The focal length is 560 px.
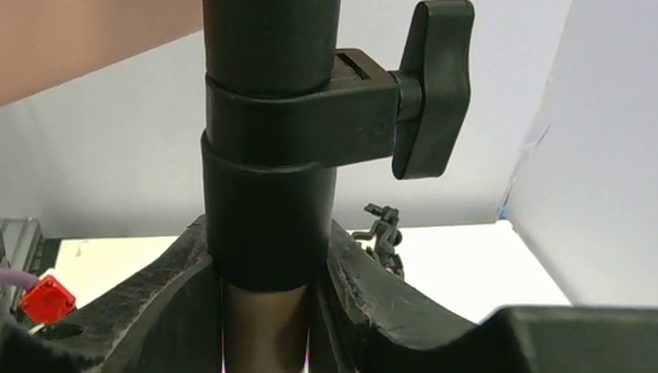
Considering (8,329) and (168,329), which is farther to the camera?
(168,329)

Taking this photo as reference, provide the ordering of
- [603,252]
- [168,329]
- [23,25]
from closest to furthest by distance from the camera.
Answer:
[168,329], [23,25], [603,252]

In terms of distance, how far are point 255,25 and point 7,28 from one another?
6.0 cm

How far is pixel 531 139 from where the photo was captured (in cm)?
89.6

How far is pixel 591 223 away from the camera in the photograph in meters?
0.780

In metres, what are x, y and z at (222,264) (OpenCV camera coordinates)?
(-0.020, 0.015, 0.105)

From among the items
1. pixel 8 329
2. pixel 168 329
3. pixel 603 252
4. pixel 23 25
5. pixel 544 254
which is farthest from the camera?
pixel 544 254

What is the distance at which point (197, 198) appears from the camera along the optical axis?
0.833m

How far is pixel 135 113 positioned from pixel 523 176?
607 millimetres

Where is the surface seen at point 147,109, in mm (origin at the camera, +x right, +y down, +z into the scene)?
(-245, -103, 729)

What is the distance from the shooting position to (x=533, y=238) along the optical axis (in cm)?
90.3

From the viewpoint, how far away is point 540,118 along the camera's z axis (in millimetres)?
870

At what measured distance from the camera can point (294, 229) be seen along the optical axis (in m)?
0.098

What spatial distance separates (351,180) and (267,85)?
0.796 m

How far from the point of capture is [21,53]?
0.352 feet

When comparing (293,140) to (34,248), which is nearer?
(293,140)

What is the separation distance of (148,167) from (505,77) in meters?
0.533

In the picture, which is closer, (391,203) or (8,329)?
(8,329)

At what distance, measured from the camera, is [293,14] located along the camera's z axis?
7.8 centimetres

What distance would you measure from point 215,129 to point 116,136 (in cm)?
71.1

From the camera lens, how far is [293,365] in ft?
0.397

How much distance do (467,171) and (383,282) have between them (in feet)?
2.781

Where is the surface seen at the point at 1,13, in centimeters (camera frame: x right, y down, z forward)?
(-6.4, -3.4, 10.2)
